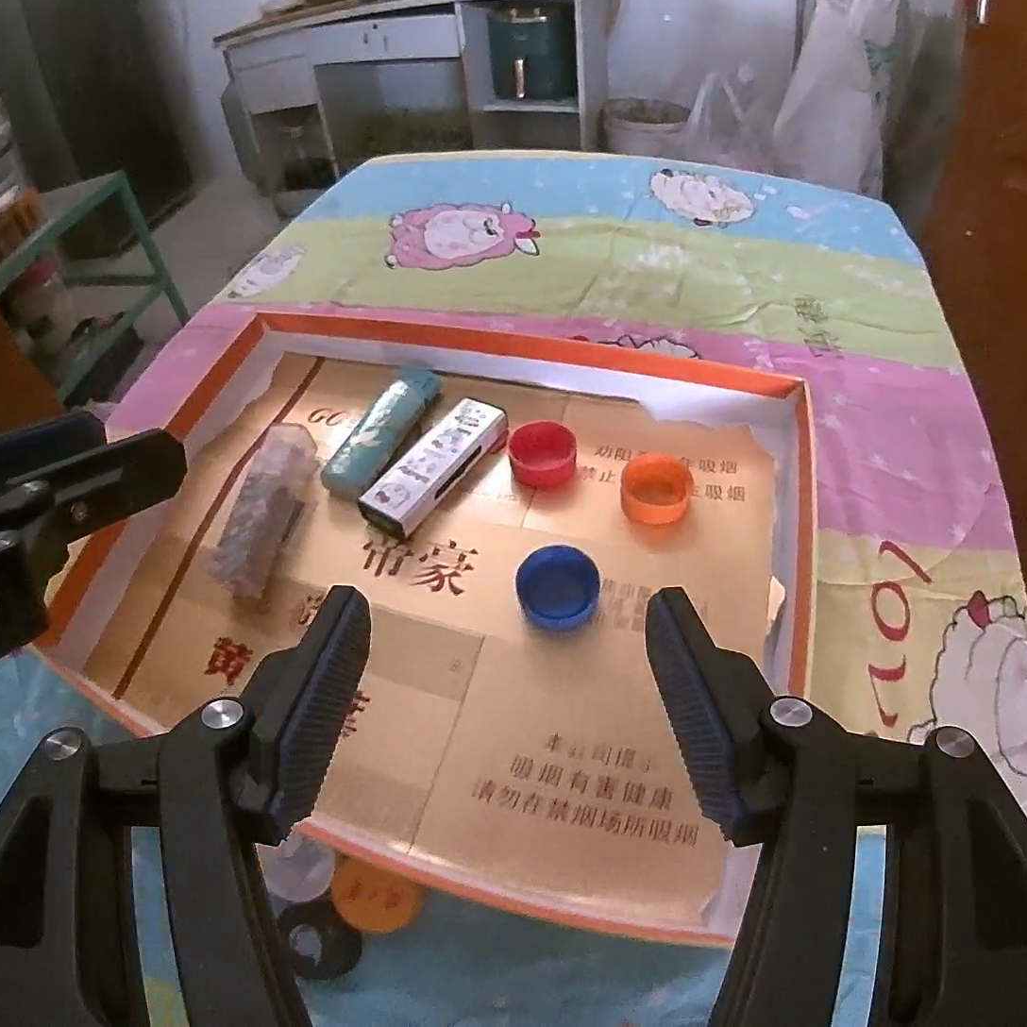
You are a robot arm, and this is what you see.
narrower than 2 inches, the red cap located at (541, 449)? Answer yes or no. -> Yes.
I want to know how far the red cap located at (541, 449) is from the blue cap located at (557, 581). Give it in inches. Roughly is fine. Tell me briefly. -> That's roughly 3 inches.
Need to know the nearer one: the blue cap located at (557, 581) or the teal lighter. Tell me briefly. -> Should be the blue cap.
